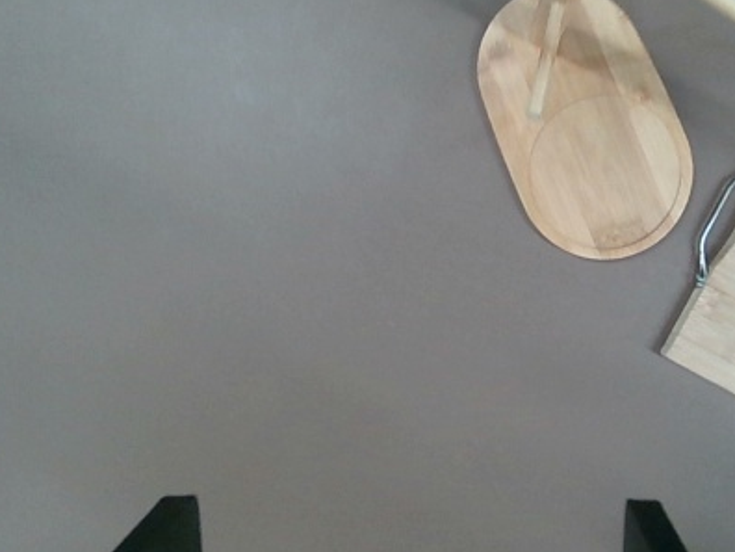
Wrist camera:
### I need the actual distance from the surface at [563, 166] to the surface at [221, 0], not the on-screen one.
Close to 11.7 inches.

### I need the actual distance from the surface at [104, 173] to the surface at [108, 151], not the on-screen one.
Close to 0.7 inches.

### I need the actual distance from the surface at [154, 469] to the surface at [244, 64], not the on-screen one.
Close to 13.2 inches.

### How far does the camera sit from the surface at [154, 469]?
It's about 24.1 inches away.

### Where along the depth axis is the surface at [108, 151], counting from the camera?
The depth is 23.6 inches.

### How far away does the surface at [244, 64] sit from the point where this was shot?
Around 22.9 inches.

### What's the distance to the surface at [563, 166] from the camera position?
About 21.5 inches from the camera.

